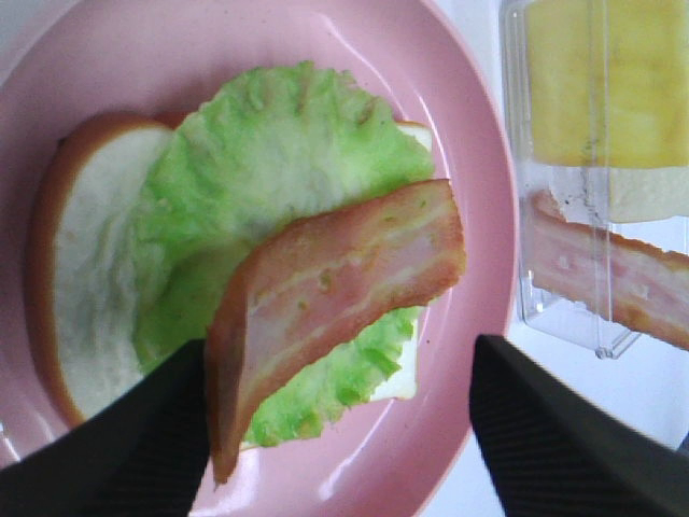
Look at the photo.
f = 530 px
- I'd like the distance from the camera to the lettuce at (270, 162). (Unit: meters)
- roughly 0.152m
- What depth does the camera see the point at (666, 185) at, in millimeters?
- roughly 322mm
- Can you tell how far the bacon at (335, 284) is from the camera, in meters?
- roughly 0.163m
